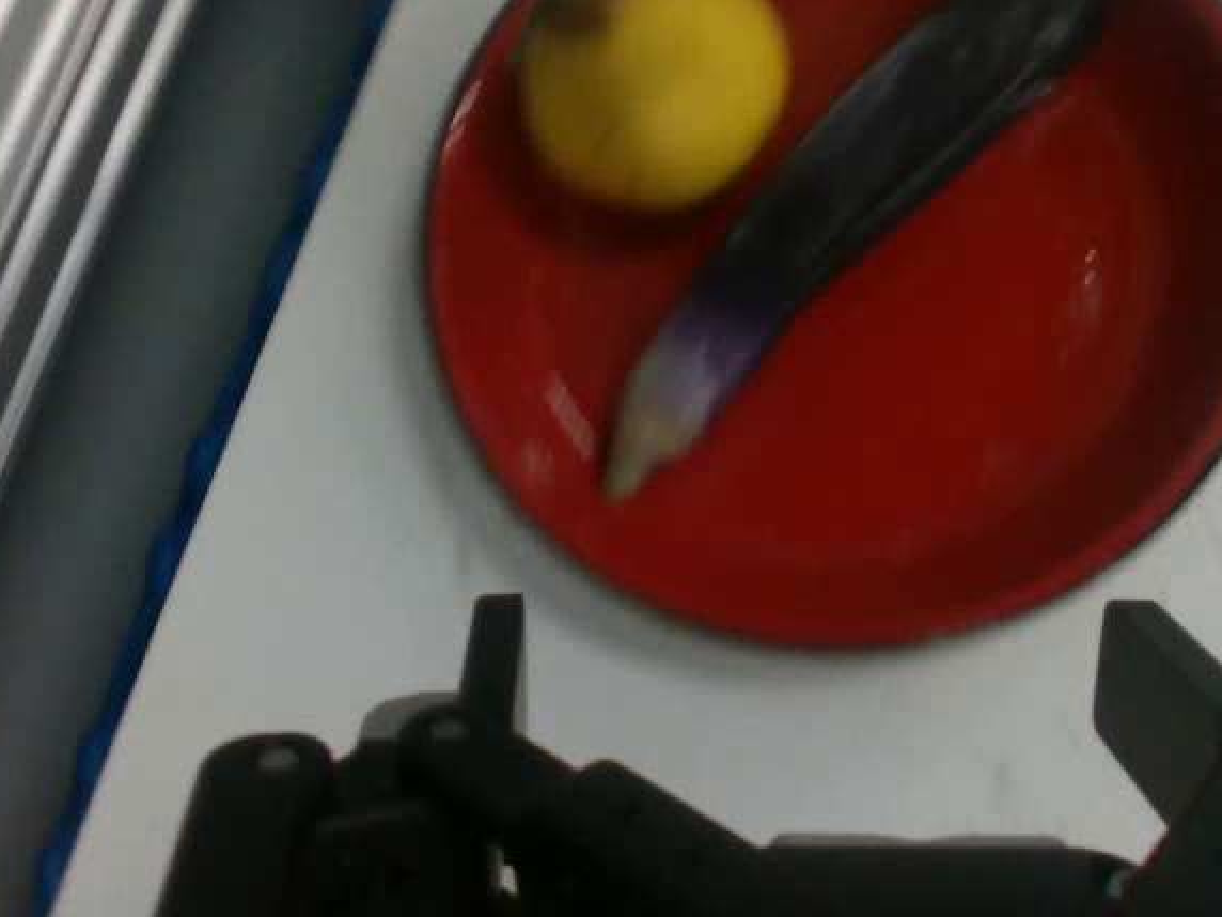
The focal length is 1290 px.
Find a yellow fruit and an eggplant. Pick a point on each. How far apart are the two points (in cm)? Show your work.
Yellow fruit: at (654, 63), depth: about 35.9 cm
Eggplant: at (990, 52), depth: about 37.8 cm
Difference in the image plane: about 9.9 cm
Depth difference = 37.8 - 35.9 = 1.9 cm
Total distance = sqrt(difference in the image plane^2 + depth difference^2) = sqrt(9.9^2 + 1.9^2) = 10.1 cm
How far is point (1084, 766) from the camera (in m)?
0.35
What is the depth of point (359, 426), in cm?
41.0
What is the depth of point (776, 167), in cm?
39.3
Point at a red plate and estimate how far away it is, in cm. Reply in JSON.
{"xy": [1009, 394], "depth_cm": 37.4}
